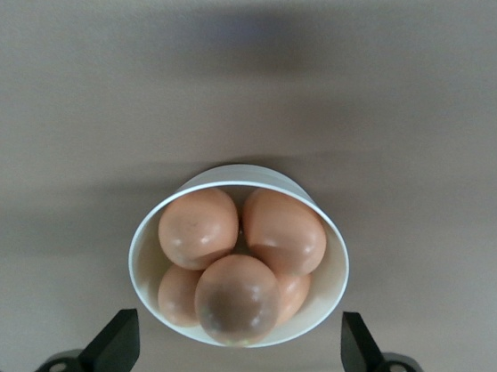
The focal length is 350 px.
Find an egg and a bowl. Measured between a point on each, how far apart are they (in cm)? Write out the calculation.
Egg: at (199, 222), depth ~ 17.0 cm
Bowl: at (239, 179), depth ~ 16.9 cm
Offset across the image ~ 2.9 cm
Depth offset = 17.0 - 16.9 = 0.1 cm
Distance = sqrt(offset across the image**2 + depth offset**2) = sqrt(2.9**2 + 0.1**2) = 2.9 cm
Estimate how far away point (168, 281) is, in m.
0.196
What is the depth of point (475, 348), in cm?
29.8
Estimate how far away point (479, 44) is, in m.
0.178
